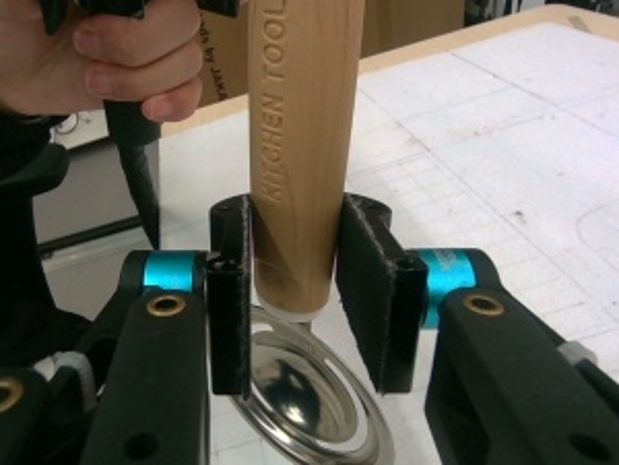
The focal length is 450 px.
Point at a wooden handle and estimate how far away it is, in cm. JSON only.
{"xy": [306, 1], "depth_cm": 7.7}
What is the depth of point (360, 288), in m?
0.090
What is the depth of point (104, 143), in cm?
248.7
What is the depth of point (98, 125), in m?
2.639
